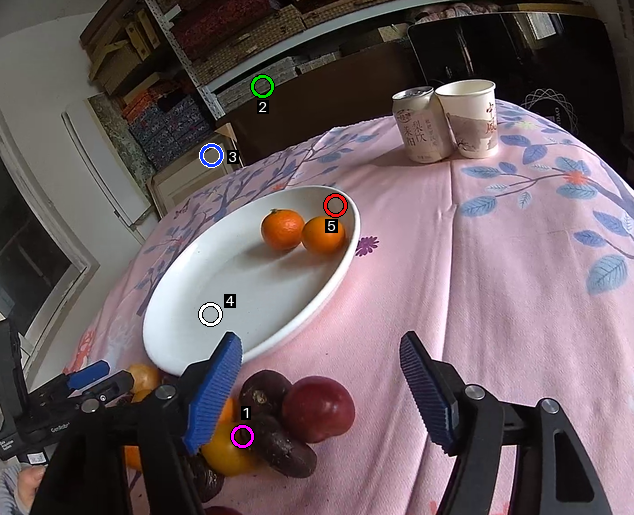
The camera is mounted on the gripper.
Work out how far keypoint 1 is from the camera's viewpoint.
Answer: 12.8 cm
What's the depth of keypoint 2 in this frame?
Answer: 107.5 cm
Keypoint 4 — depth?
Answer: 27.6 cm
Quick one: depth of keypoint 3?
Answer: 122.0 cm
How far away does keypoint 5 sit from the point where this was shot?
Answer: 28.7 cm
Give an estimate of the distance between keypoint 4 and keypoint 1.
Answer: 16.8 cm
